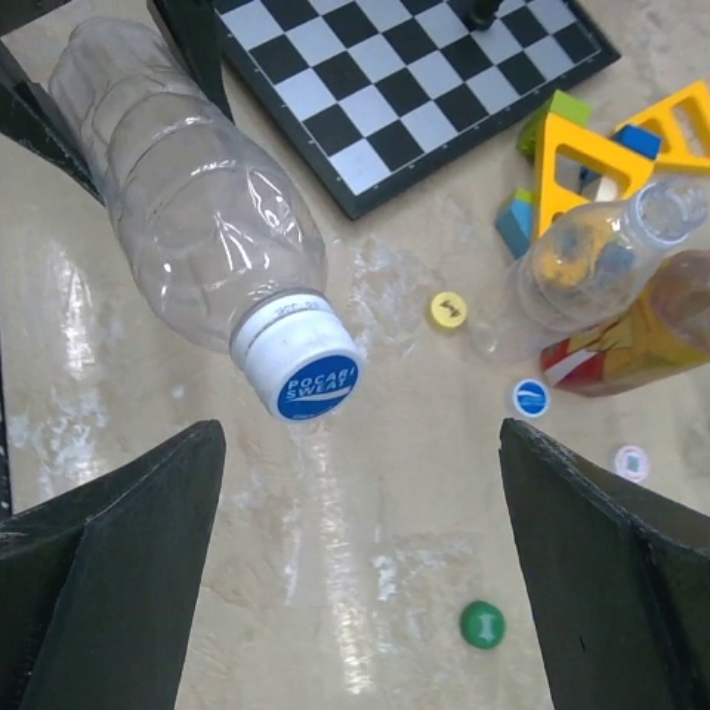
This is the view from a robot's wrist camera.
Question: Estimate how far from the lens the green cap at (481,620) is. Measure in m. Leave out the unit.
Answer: 0.393

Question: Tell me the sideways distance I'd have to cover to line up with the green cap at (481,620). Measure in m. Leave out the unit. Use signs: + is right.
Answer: 0.079

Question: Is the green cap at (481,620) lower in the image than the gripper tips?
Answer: yes

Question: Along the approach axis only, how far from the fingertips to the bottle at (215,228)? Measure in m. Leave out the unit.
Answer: 0.051

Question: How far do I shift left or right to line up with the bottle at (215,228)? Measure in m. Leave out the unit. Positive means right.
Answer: -0.041

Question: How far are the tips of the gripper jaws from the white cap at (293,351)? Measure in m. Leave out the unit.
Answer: 0.027

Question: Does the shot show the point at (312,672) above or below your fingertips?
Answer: below

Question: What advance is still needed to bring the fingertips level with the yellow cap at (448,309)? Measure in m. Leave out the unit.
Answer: 0.232

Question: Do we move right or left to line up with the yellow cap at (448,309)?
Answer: right

